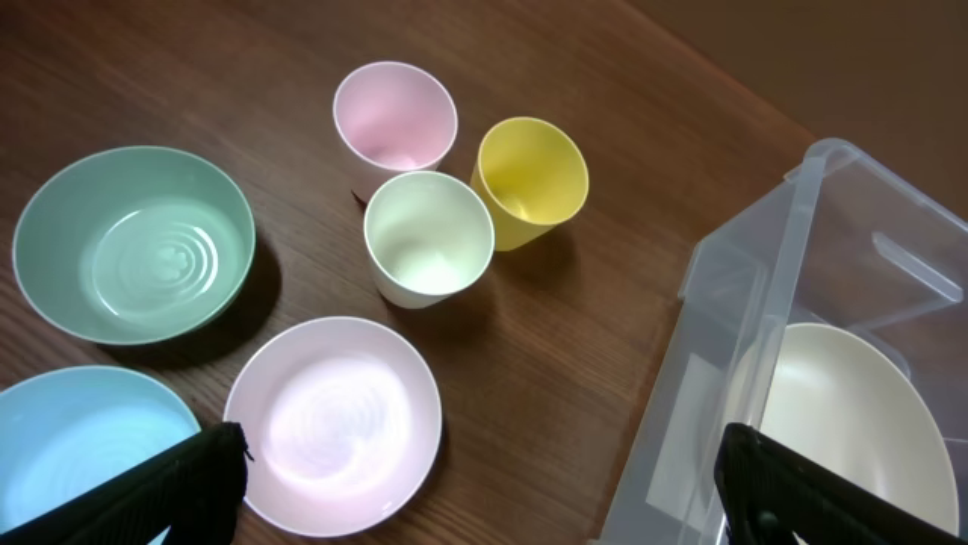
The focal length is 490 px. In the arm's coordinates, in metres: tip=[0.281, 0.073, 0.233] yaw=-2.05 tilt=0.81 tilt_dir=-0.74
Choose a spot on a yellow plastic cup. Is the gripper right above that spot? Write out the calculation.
Yellow plastic cup: at (530, 180)
Spot straight below the gripper: (384, 440)
Gap right in the image ≈ 0.095 m
Gap up in the image ≈ 0.189 m
Image right, in the arm's axes = (cos(yaw), sin(yaw)) = (cos(-2.05), sin(-2.05)) = (-0.461, -0.887)
Image up, in the arm's axes = (-sin(yaw), cos(yaw)) = (0.887, -0.461)
Move = gap right · image right + gap up · image up = 0.095 · (-0.461, -0.887) + 0.189 · (0.887, -0.461) = (0.124, -0.171) m
Target = tip + move = (0.281, 0.073) + (0.124, -0.171) = (0.405, -0.098) m
Distance to move = √(0.124² + (-0.171)²) = 0.211 m
Lined up (within 0.02 m)? 0.211 ≥ 0.02, so no
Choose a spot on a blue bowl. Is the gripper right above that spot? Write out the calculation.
Blue bowl: at (93, 417)
Spot straight below the gripper: (384, 440)
Gap right in the image ≈ -0.166 m
Gap up in the image ≈ 0.011 m
Image right, in the arm's axes = (cos(yaw), sin(yaw)) = (cos(-2.05), sin(-2.05)) = (-0.461, -0.887)
Image up, in the arm's axes = (-sin(yaw), cos(yaw)) = (0.887, -0.461)
Move = gap right · image right + gap up · image up = -0.166 · (-0.461, -0.887) + 0.011 · (0.887, -0.461) = (0.086, 0.142) m
Target = tip + move = (0.281, 0.073) + (0.086, 0.142) = (0.367, 0.215) m
Distance to move = √(0.086² + 0.142²) = 0.166 m
Lined up (within 0.02 m)? 0.166 ≥ 0.02, so no
